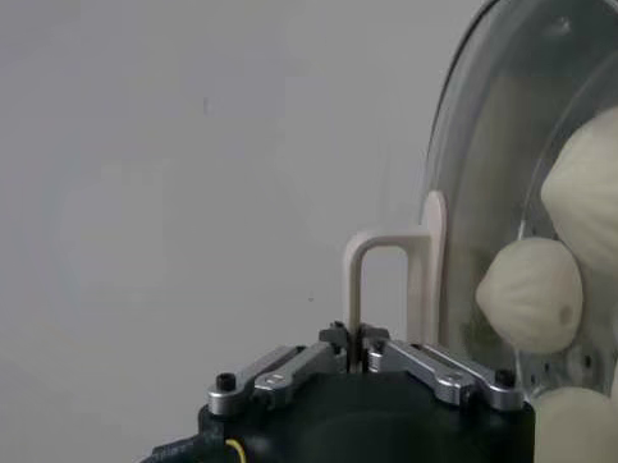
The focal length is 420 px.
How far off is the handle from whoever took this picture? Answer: Depth: 50.8 centimetres.
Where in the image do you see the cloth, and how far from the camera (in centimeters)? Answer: I don't see the cloth anywhere in the frame.
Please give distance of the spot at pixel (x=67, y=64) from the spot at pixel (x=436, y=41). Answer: Just about 44.4 centimetres.
